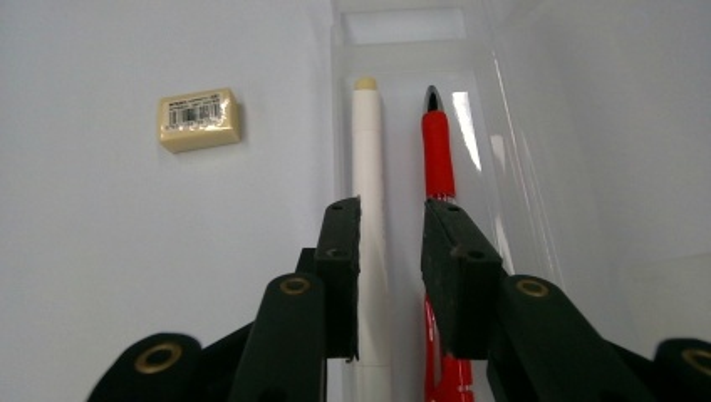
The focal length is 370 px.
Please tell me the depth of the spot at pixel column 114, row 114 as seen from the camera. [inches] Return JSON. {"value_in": 6.9}
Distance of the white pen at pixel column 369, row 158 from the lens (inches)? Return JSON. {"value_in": 5.9}
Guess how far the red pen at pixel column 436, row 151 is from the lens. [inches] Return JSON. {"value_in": 5.9}
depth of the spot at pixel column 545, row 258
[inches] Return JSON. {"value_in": 5.7}
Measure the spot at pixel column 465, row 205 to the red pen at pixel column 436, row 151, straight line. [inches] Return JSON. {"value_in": 1.0}
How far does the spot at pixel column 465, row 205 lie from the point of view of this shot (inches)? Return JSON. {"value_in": 6.1}
